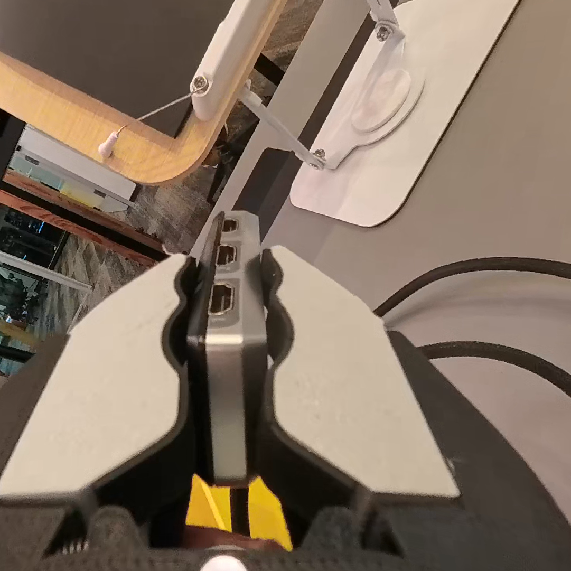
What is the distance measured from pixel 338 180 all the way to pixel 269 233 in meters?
0.106

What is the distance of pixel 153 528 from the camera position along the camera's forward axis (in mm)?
88

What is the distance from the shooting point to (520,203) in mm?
285

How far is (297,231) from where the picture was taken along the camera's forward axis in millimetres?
455

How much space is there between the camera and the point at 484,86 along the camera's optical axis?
34.2cm

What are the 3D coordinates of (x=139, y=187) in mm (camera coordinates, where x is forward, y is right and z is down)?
(3952, -1425, -945)

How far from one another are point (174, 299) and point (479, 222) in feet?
0.840

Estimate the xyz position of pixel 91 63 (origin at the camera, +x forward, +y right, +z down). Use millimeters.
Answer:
(308, -149, -169)

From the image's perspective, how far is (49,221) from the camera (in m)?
2.408

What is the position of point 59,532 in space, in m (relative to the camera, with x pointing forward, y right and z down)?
(0.055, -0.031, 0.034)

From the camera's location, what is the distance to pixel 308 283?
0.110 m

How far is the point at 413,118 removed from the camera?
381 millimetres

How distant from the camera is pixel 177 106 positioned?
0.295 meters

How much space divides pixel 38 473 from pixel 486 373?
25.1 cm

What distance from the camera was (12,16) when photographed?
1.077 feet
